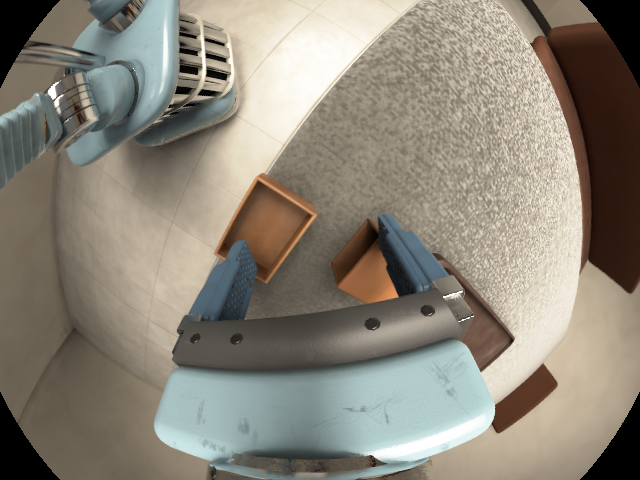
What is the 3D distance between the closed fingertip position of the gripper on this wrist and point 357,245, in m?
0.070

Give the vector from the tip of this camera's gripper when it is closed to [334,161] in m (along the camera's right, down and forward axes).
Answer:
(0.017, -0.071, 0.022)

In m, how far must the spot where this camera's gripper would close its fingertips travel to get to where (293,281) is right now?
0.084

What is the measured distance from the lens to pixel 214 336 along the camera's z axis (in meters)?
0.062

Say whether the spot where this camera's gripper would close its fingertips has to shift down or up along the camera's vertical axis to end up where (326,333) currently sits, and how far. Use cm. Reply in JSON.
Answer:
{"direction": "down", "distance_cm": 2.4}

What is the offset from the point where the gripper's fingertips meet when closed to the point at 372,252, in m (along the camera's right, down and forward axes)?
(0.046, 0.007, 0.013)

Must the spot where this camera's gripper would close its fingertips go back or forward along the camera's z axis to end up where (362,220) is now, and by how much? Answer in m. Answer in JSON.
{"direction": "forward", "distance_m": 0.047}

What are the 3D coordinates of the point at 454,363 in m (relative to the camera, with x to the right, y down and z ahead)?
(0.033, 0.031, 0.039)

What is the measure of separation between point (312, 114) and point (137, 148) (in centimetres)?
109.7

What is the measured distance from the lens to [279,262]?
18.0cm

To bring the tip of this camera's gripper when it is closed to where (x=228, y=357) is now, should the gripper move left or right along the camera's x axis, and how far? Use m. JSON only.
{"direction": "left", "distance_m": 0.023}

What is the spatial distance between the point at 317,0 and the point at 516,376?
2.256 metres

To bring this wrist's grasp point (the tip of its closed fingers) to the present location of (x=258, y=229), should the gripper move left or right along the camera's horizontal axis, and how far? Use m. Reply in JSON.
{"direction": "left", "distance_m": 0.051}

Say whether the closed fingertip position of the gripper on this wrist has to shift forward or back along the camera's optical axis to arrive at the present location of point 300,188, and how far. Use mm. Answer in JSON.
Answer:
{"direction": "forward", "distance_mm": 29}

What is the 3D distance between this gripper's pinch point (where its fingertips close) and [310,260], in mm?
63

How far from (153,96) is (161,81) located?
0.121 feet

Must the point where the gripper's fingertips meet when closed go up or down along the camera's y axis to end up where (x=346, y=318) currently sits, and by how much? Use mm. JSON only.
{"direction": "down", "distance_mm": 21}

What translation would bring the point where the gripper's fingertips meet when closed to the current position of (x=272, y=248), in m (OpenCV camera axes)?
(-0.040, 0.005, 0.044)

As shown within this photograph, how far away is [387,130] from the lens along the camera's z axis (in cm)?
16.6

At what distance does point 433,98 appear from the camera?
153mm
